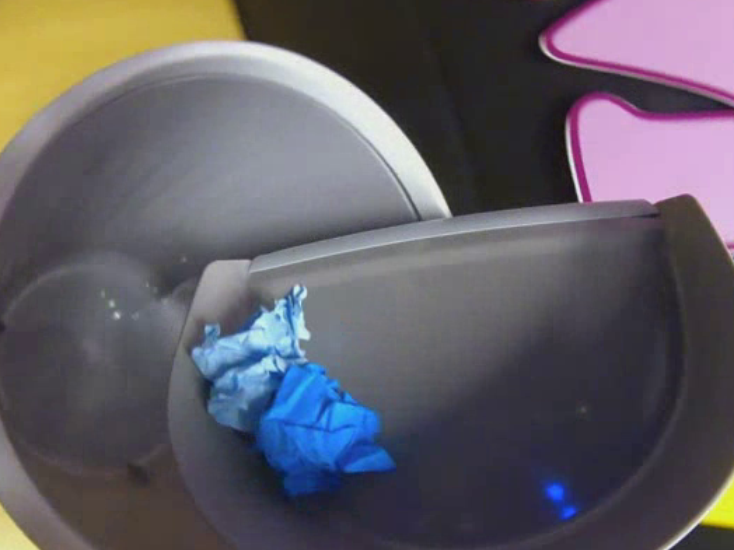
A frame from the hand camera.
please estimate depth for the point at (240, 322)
18.1 cm.

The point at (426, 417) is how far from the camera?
15.3 cm.

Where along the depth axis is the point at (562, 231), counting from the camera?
15.8 cm.

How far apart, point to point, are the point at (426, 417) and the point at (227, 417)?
7.4 cm.

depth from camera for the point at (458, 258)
16.7 cm.

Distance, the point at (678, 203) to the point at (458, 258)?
9.2 cm.

